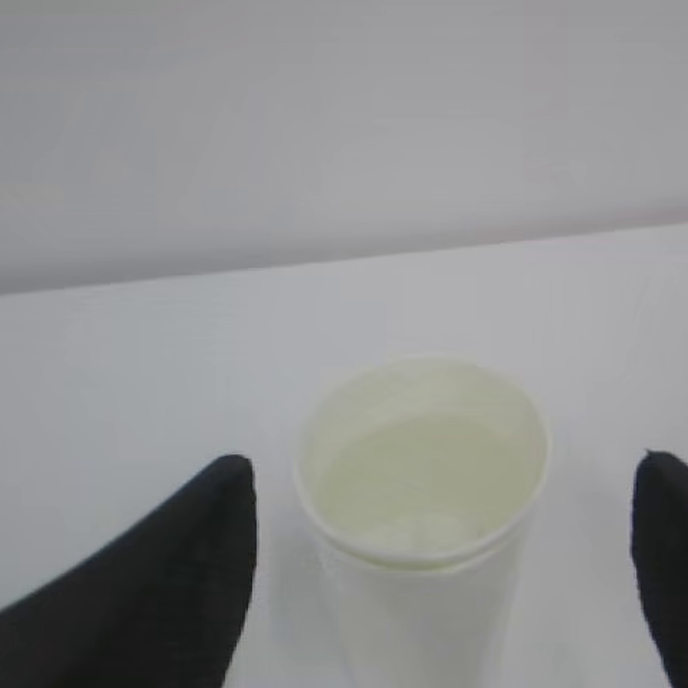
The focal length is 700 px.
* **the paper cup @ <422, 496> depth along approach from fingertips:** 9.9 cm
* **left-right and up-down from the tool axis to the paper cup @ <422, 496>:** left by 0.6 cm, down by 6.8 cm
